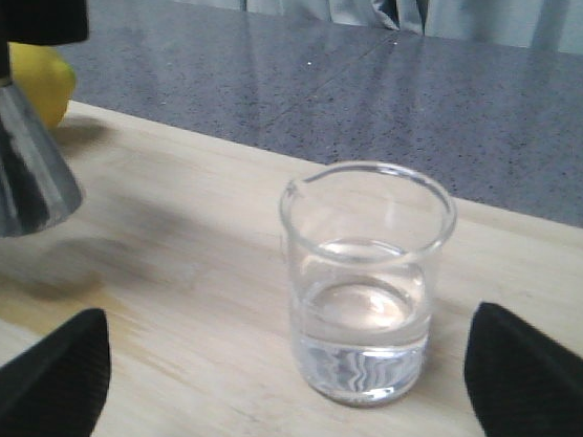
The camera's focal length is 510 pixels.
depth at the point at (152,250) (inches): 8.8
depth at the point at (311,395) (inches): 6.4
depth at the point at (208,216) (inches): 9.6
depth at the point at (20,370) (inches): 3.4
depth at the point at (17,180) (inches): 6.8
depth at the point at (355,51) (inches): 19.6
